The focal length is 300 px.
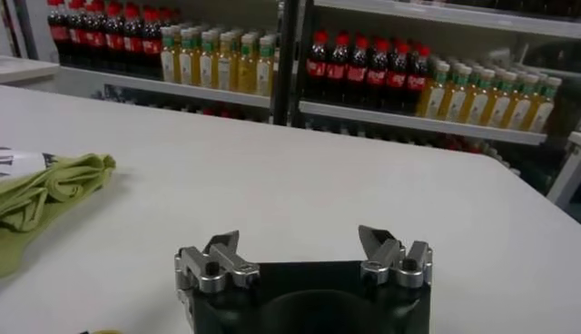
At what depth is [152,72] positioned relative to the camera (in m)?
1.147

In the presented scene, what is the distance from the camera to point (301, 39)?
3.248 feet

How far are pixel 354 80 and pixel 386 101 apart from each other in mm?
141

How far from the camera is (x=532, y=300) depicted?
29.2 cm

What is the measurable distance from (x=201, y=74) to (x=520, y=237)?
42.03 inches

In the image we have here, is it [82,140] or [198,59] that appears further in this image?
[198,59]

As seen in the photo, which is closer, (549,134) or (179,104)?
(549,134)

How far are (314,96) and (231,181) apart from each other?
0.764m

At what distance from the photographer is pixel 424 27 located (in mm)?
1231

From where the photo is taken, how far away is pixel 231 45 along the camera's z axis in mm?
1087

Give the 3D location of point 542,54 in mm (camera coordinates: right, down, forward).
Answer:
(1004, -471, 1206)

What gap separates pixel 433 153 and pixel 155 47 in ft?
3.352

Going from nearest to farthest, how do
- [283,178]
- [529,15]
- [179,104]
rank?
1. [283,178]
2. [529,15]
3. [179,104]

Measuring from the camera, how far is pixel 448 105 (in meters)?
1.066

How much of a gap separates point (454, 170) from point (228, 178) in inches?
15.82

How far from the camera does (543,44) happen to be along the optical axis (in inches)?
47.17

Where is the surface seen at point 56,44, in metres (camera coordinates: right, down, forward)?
(-0.897, -0.479, 1.130)

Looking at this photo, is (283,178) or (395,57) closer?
(283,178)

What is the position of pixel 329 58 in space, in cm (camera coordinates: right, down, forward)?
(12.5, -39.8, 106.6)

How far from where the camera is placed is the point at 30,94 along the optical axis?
63.5 cm

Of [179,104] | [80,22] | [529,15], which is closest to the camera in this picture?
[529,15]

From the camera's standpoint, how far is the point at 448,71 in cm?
105.5

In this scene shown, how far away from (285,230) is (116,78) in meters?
1.113
